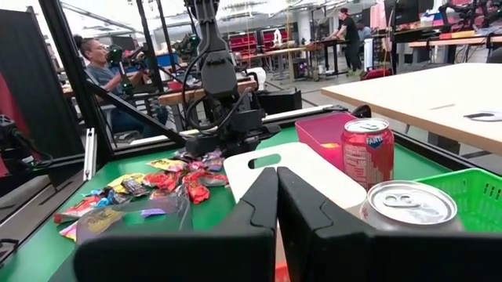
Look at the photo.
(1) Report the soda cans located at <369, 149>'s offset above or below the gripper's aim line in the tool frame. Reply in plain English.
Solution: For the arm to point straight at the soda cans located at <369, 149>, its up/down shift in the gripper's own frame is 6.5 centimeters down.
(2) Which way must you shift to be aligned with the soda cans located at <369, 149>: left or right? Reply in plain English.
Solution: Aligning the TCP with the soda cans located at <369, 149> requires a shift to the right.
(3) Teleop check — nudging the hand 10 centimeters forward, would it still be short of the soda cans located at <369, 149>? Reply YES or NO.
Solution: YES
